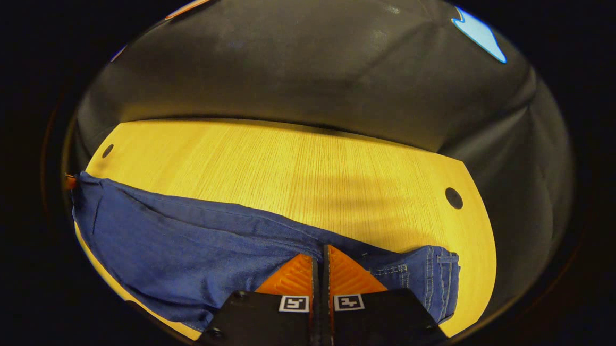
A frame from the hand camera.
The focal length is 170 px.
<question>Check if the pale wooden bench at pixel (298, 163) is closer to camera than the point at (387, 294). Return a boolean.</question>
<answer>False</answer>
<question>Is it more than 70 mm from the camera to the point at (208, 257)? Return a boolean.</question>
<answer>True</answer>
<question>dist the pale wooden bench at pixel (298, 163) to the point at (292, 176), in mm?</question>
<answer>28 mm or so.</answer>
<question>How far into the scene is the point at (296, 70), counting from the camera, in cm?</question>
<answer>19.7 cm or so.</answer>
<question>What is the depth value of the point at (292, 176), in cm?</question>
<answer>Around 24.2 cm.</answer>
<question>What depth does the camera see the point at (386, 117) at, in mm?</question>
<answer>Estimated at 269 mm.</answer>
